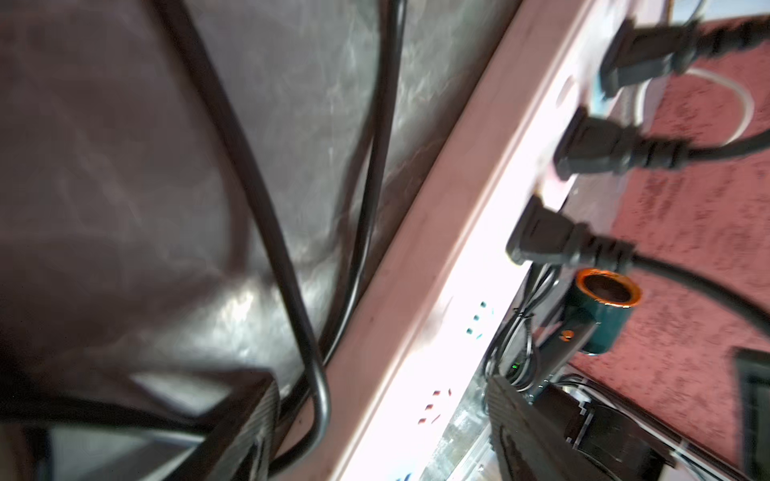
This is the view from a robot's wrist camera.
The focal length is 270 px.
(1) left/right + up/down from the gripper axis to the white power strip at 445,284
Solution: right: 2.1 cm; up: 3.5 cm
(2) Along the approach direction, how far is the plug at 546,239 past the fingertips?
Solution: 3.5 cm
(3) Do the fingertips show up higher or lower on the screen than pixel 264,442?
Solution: higher
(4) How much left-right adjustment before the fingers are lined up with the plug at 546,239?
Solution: right: 6.6 cm
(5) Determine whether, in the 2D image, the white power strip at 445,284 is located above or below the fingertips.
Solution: above
